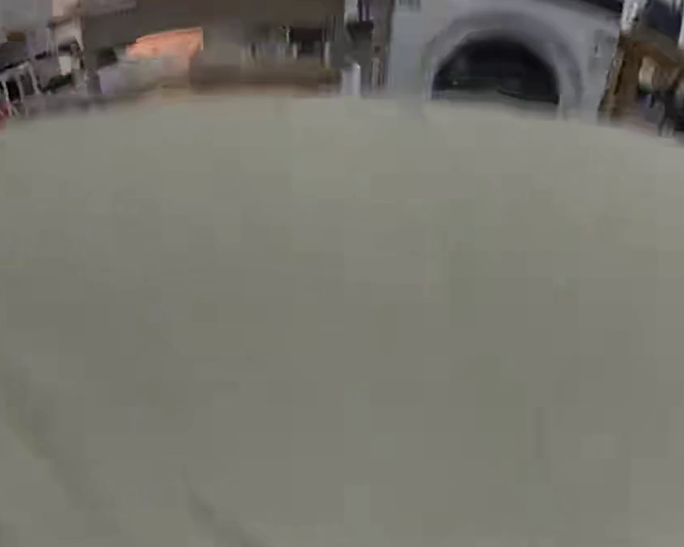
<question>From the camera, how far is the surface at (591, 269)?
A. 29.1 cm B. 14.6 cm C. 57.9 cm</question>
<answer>A.</answer>
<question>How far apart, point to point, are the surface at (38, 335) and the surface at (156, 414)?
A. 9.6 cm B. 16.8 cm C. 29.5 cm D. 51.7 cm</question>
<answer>A.</answer>
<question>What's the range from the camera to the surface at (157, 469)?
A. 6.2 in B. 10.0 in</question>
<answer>A.</answer>
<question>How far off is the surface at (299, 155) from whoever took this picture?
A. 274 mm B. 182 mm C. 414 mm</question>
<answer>C.</answer>
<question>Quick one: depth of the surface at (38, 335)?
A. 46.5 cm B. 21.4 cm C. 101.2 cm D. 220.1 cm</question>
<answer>B.</answer>
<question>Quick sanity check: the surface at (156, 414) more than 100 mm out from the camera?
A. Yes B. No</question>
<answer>A.</answer>
